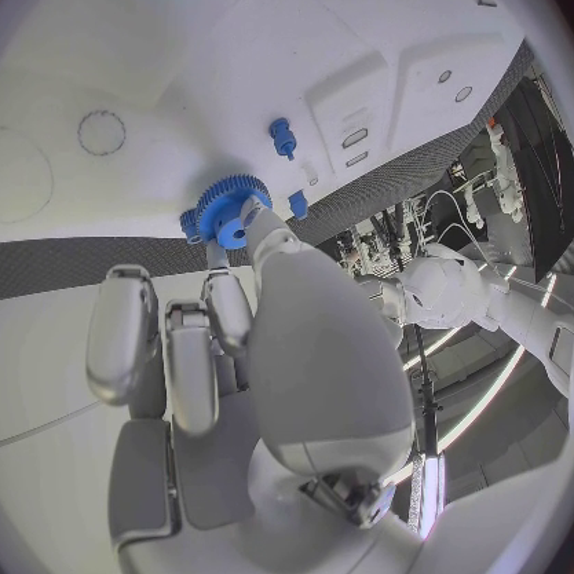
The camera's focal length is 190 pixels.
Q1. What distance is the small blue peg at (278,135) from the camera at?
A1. 9.9 cm

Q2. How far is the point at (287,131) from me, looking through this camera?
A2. 9.9 cm

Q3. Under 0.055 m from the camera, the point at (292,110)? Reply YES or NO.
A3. NO

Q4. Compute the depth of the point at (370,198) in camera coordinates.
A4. 37.3 cm

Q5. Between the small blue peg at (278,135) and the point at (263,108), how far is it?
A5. 1.8 cm

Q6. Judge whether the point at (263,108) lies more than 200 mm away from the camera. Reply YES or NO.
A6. NO

